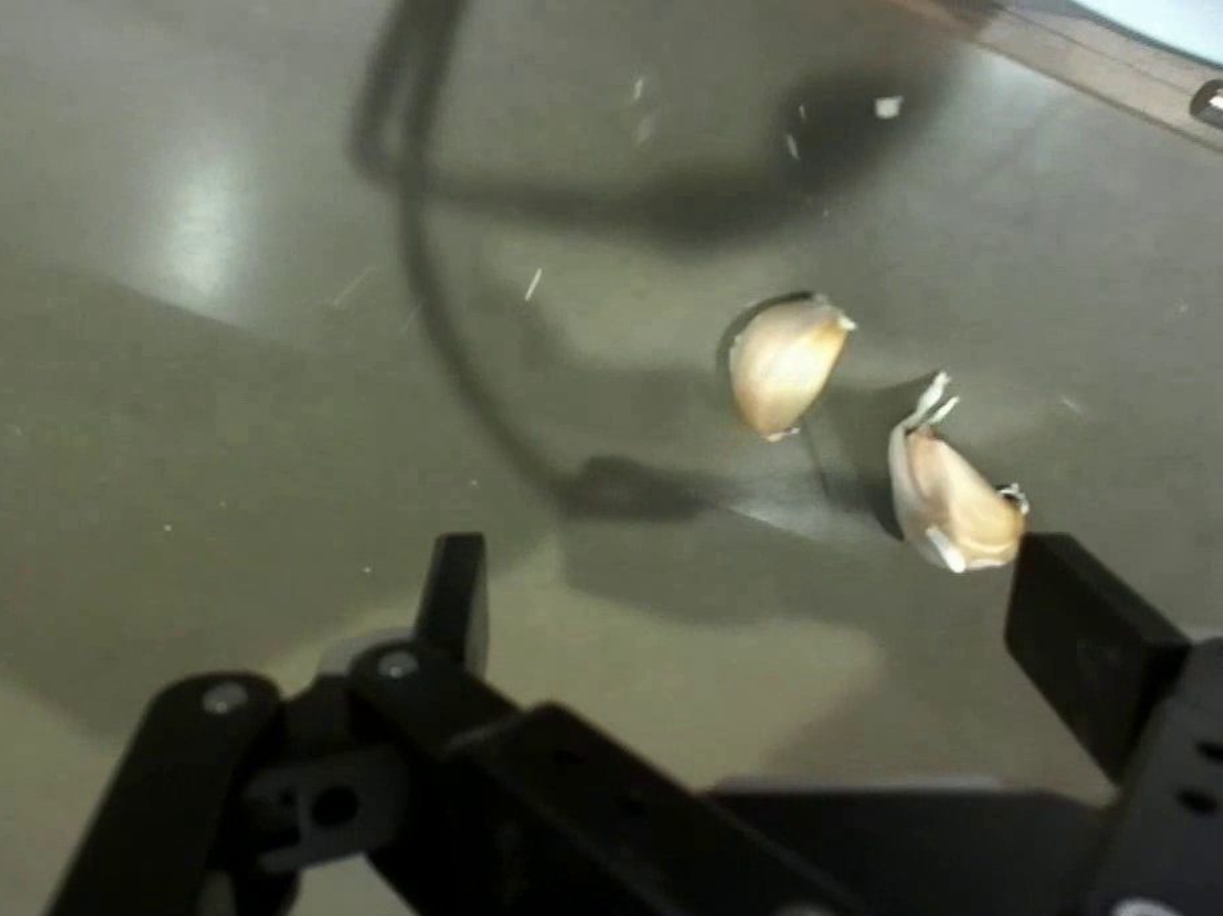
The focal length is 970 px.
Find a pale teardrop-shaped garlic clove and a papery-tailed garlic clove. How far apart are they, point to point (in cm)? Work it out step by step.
Pale teardrop-shaped garlic clove: pixel (788, 365), depth ≈ 19.4 cm
Papery-tailed garlic clove: pixel (964, 507), depth ≈ 20.7 cm
Gap in the image plane ≈ 5.0 cm
Depth gap = 20.7 − 19.4 = 1.3 cm
Distance = √(gap in the image plane² + depth gap²) = √(5.0² + 1.3²) = 5.2 cm
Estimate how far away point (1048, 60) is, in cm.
17.5
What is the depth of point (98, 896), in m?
0.08
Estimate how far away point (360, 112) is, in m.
0.19
